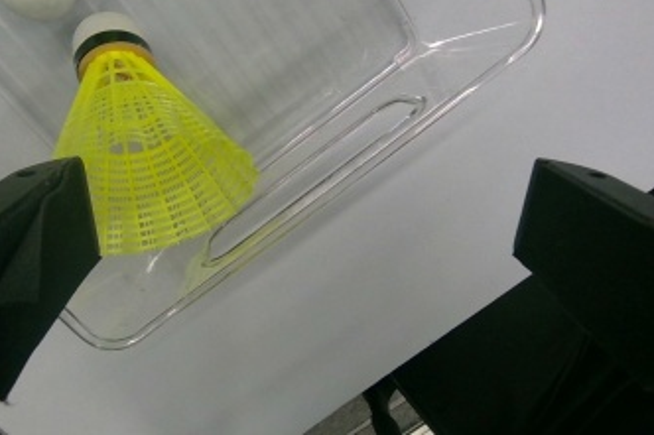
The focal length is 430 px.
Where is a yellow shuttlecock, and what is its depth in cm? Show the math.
Position in the image: (144, 160)
Opposite edges: (86, 18), (191, 236)
Apparent size = √((191 − 86)² + (236 − 18)²) = 242 px
Actual size ≈ 8.3 cm
Depth = focal length × actual size / apparent size = 430 × 8.3 / 242 = 14.7 cm
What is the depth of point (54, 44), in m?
0.165
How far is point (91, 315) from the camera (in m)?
0.199
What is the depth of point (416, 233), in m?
0.213
